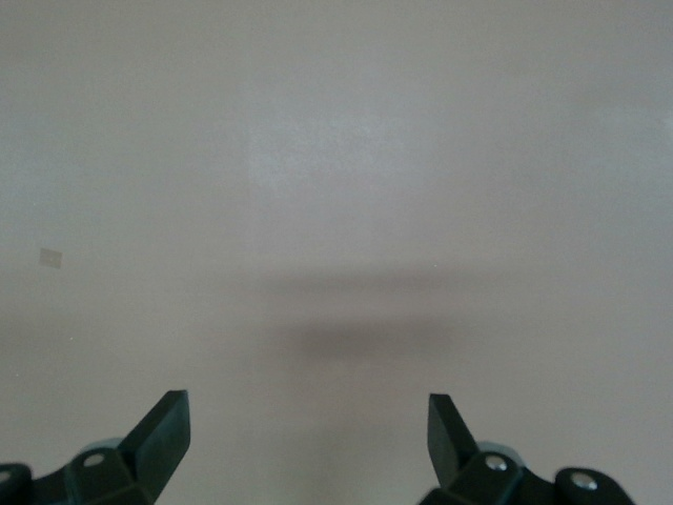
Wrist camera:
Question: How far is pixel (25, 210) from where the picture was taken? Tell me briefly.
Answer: Somewhere near 54.7 cm.

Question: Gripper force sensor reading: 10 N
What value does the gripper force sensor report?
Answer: The gripper force sensor reports 10 N.

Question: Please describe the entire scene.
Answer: A smooth, light grey surface fills the view, with soft reflections and blurred shadows across it. Two black gripper fingers with visible screws extend into the frame from the lower left and lower right. A small, faint square mark lies on the left side, and the surface is otherwise largely bare.

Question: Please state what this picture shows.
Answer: The picture shows a plain, pale grey surface with the two dark fingers of a gripper visible at the bottom edge.

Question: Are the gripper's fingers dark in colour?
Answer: Yes, the gripper's fingers are dark in colour.

